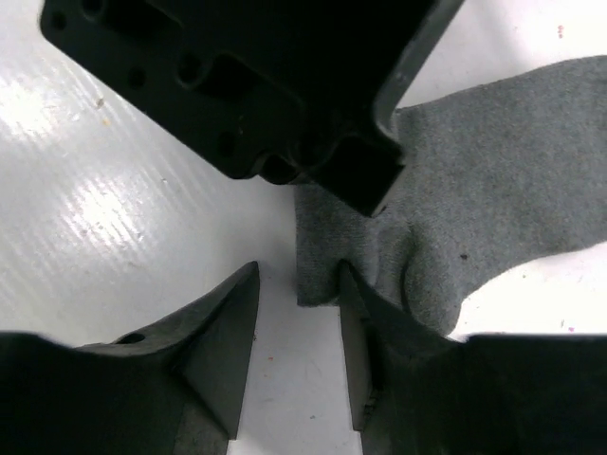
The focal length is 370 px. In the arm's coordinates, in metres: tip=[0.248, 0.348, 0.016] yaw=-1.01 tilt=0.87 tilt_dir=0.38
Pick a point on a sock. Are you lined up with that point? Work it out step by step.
Sock: pixel (493, 180)
Going straight down, the gripper lands at: (298, 271)
Offset right in the image ≈ 0.087 m
Offset up in the image ≈ 0.037 m
Image right, in the arm's axes = (cos(yaw), sin(yaw)) = (cos(-1.01), sin(-1.01)) = (0.532, -0.847)
Image up, in the arm's axes = (-sin(yaw), cos(yaw)) = (0.847, 0.532)
Move = offset right × image right + offset up × image up = 0.087 × (0.532, -0.847) + 0.037 × (0.847, 0.532) = (0.078, -0.054) m
Goal = tip + move = (0.248, 0.348) + (0.078, -0.054) = (0.326, 0.294) m
Distance to move = √(0.078² + (-0.054)²) = 0.095 m
Lined up (within 0.02 m)? 0.095 ≥ 0.02, so no
